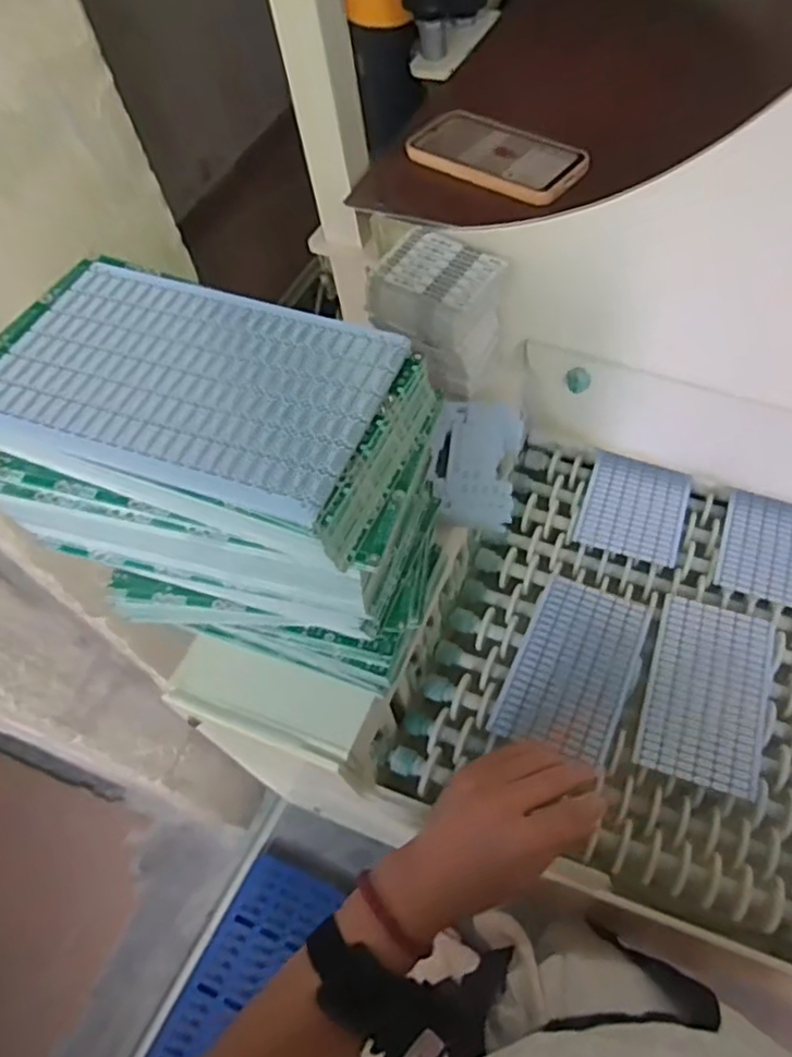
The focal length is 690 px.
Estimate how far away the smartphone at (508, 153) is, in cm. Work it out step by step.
Edges: (418, 130), (576, 183)
Physical size across the line of sight ≈ 15.1 cm
Size in the image = √((576 - 418)² + (183 - 130)²) = 167 px
Distance = focal length · physical size / size in the image = 690 · 15.1 / 167 = 62.4 cm
